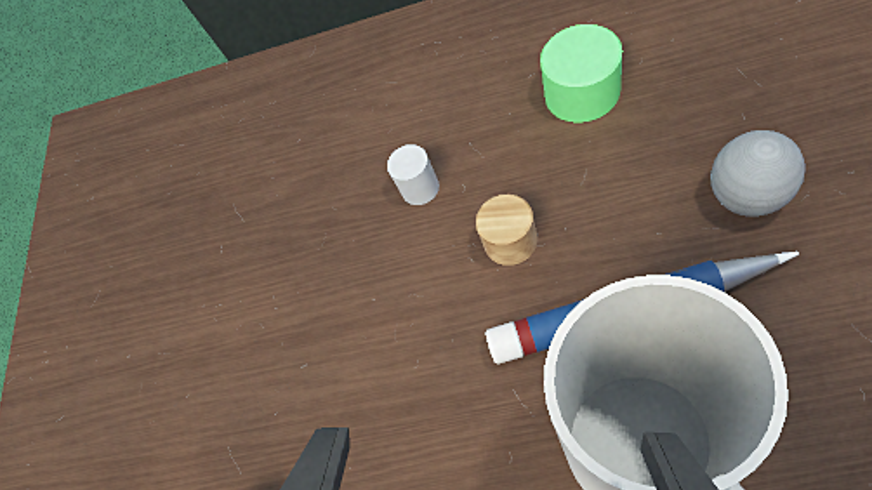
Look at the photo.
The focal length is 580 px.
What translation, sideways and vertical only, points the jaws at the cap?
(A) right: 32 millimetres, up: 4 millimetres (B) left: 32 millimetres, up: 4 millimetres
(B) left: 32 millimetres, up: 4 millimetres
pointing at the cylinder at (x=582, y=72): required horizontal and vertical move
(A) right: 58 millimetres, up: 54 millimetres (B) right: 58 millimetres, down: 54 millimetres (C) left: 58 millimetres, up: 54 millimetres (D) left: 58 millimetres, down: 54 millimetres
(A) right: 58 millimetres, up: 54 millimetres
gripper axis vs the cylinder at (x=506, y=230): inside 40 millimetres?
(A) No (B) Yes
(B) Yes
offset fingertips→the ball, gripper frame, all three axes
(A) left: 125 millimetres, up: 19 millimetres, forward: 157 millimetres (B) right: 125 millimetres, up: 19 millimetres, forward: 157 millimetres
(B) right: 125 millimetres, up: 19 millimetres, forward: 157 millimetres
